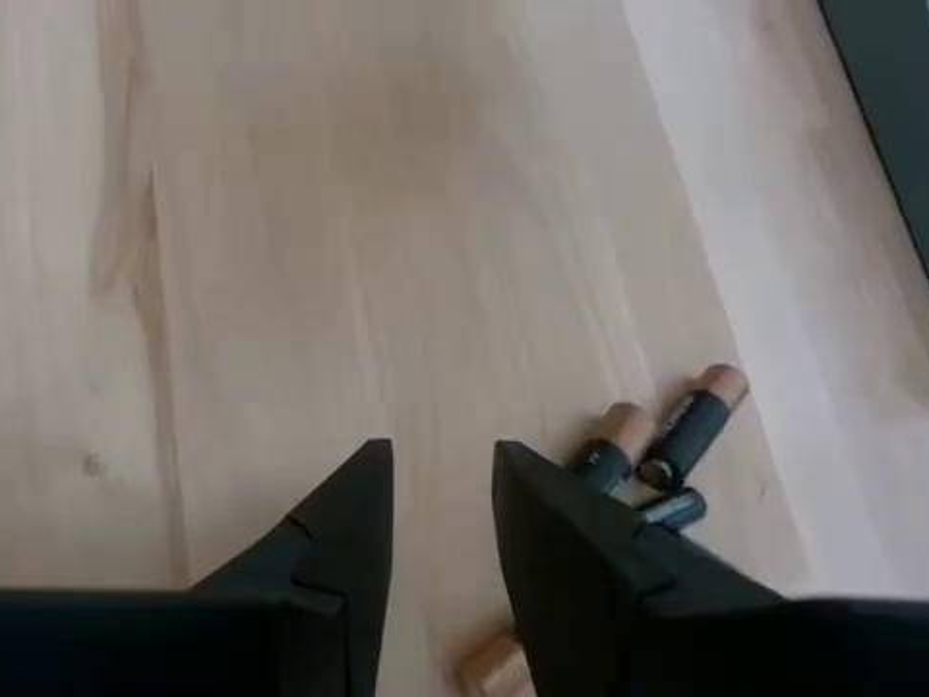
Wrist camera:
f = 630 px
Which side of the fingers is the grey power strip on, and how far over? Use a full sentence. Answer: Taken left-right from the claw, the grey power strip is located 252 mm right.
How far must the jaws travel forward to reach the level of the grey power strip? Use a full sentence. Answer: Looking down the gripper's axis, the fingertips are behind the grey power strip by 247 mm.
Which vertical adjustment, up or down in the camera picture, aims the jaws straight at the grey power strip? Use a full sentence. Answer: From the wrist cam's viewpoint, getting the tool on the grey power strip means going up.
